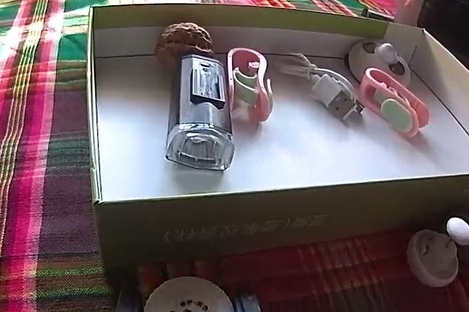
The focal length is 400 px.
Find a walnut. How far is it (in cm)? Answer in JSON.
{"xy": [179, 39], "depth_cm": 20.4}
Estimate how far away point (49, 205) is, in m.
0.156
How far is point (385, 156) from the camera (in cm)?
19.5
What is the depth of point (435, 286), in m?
0.136
